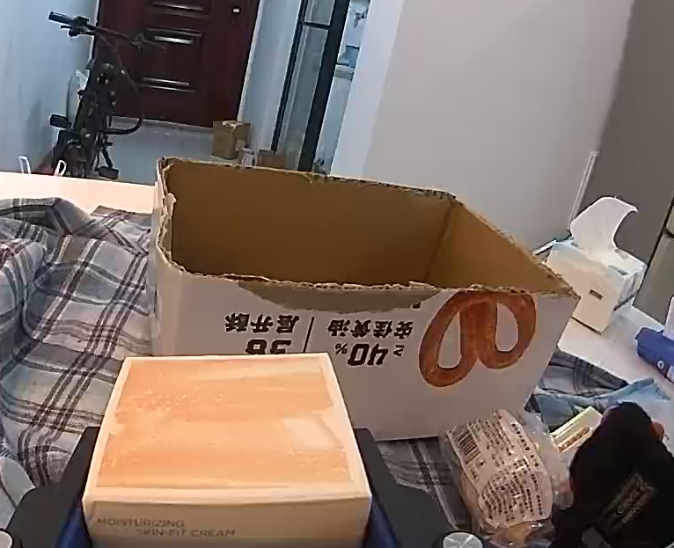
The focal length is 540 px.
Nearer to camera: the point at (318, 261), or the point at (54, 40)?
the point at (318, 261)
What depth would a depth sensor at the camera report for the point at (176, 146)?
3.48 metres
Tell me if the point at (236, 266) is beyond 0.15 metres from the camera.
yes
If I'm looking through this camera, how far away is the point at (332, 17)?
2.45 metres
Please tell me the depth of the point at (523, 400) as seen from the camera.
0.30 metres
